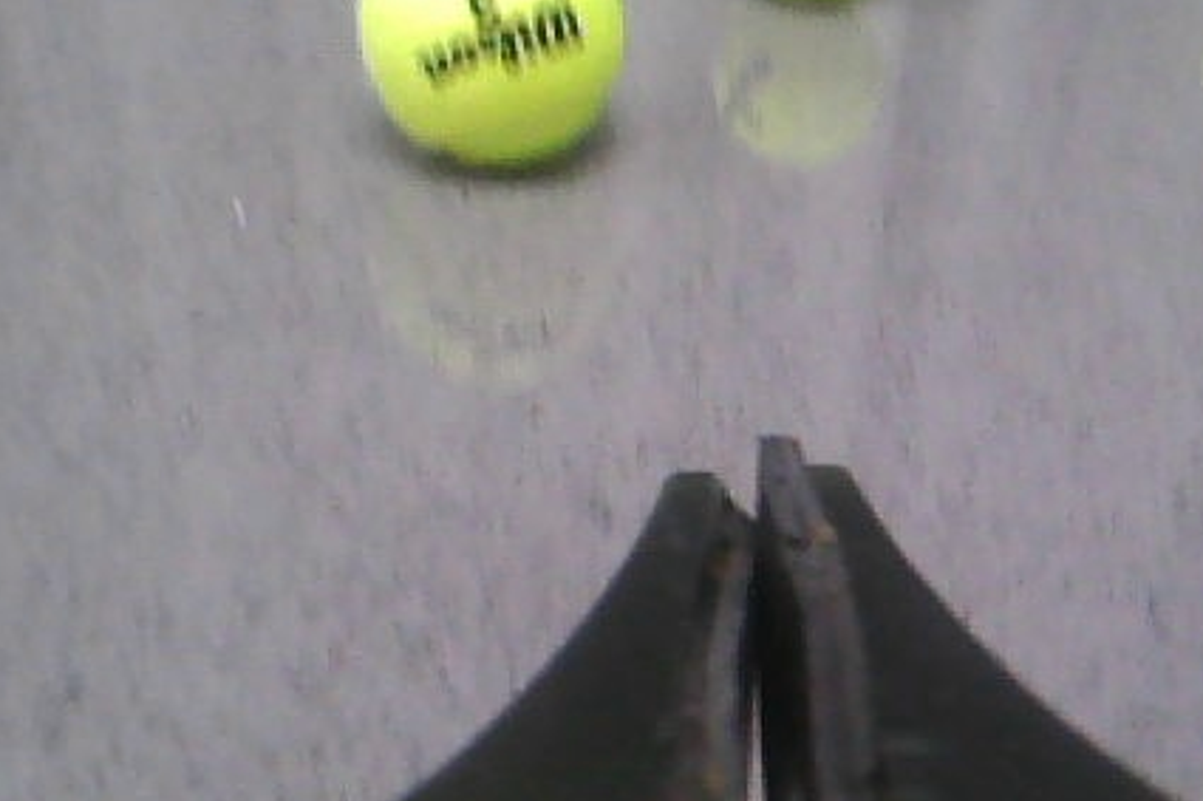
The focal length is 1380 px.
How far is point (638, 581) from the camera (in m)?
0.10
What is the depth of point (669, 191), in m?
0.36
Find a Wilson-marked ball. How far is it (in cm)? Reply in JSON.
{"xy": [493, 32], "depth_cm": 33.5}
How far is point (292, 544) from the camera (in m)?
0.23
